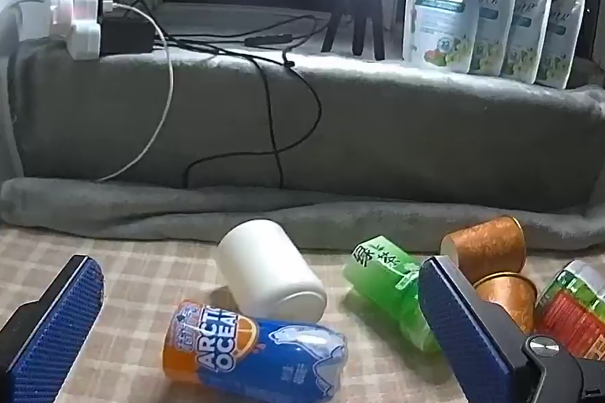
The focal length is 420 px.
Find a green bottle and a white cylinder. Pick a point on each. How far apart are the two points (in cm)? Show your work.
Green bottle: pixel (380, 269), depth: about 35.7 cm
White cylinder: pixel (270, 279), depth: about 32.2 cm
Difference in the image plane: about 10.0 cm
Depth difference = 35.7 - 32.2 = 3.5 cm
Total distance = sqrt(difference in the image plane^2 + depth difference^2) = sqrt(10.0^2 + 3.5^2) = 10.6 cm
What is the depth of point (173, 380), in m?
0.282
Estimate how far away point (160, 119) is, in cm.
46.4
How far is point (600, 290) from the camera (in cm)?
26.7
